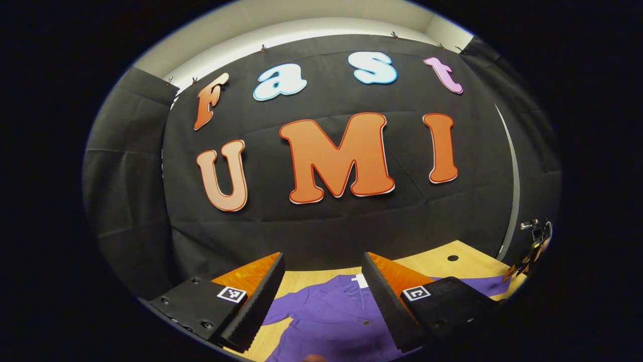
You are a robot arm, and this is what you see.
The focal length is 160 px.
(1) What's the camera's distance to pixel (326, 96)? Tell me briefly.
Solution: The distance from the camera to pixel (326, 96) is 52.0 centimeters.
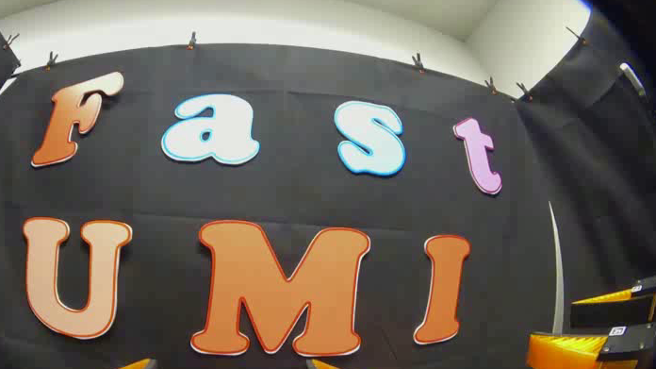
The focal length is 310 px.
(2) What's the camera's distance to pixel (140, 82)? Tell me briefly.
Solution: The distance from the camera to pixel (140, 82) is 74.5 centimeters.
